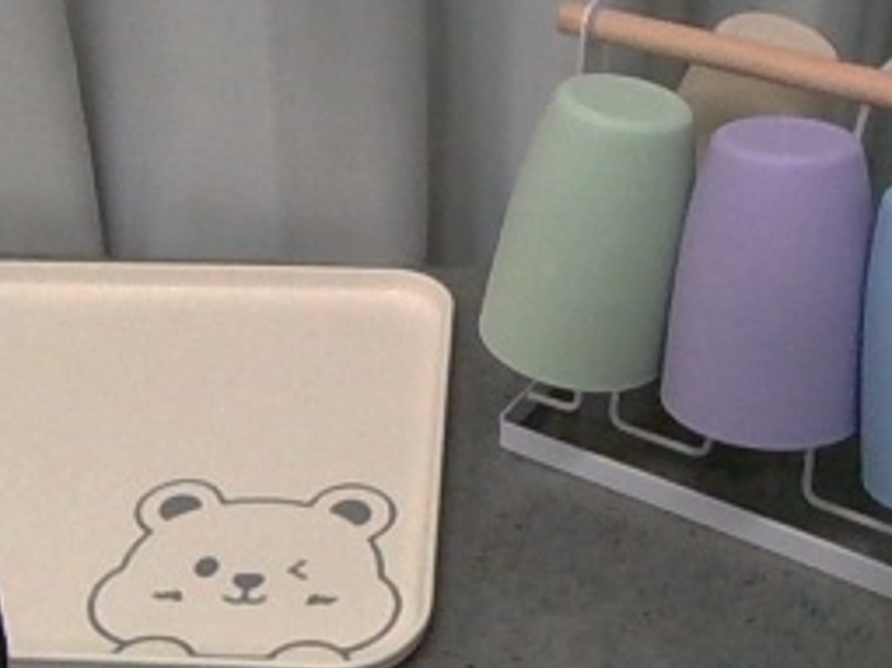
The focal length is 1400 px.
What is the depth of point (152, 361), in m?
0.669
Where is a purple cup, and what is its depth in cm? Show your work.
Location: (767, 288)
Opposite edges: (756, 449), (781, 118)
Size in pixels = √((781 - 756)² + (449 - 118)²) = 332 px
Actual size ≈ 11.9 cm
Depth = focal length × actual size / size in pixels = 1400 × 11.9 / 332 = 50.2 cm
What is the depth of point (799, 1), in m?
0.670
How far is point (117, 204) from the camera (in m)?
0.760
